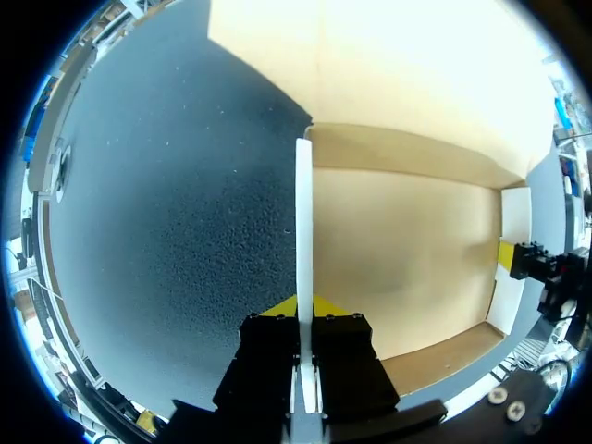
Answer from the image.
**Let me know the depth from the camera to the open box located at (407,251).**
About 107 mm.

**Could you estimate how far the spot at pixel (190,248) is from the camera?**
About 109 mm.

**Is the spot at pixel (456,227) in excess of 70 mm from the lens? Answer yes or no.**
Yes.

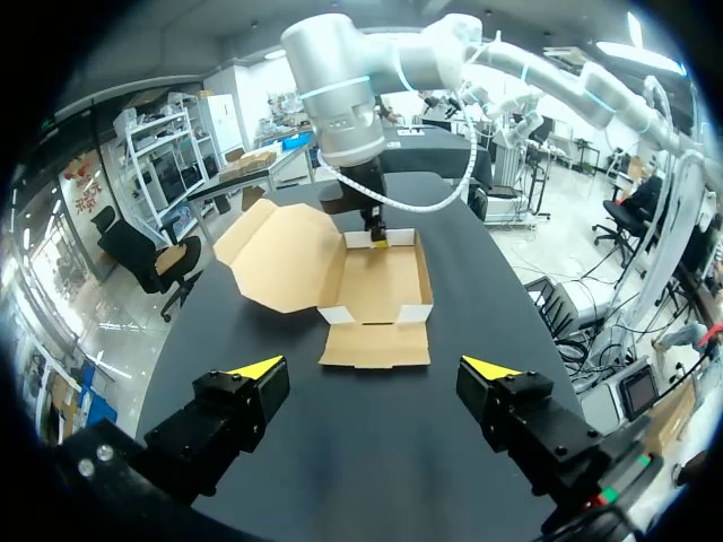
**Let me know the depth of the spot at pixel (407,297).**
About 375 mm.

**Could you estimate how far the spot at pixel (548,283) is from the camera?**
About 1202 mm.

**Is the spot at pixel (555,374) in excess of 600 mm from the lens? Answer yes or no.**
No.

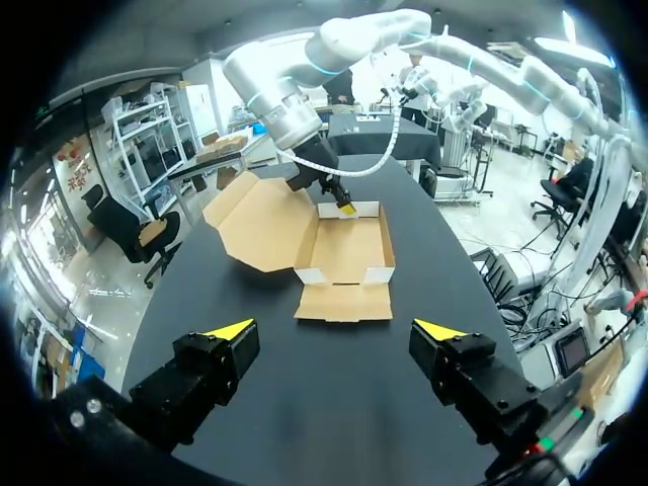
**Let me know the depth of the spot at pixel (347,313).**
About 310 mm.

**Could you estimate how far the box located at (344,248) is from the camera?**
About 422 mm.

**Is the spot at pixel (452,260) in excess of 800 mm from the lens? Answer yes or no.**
No.

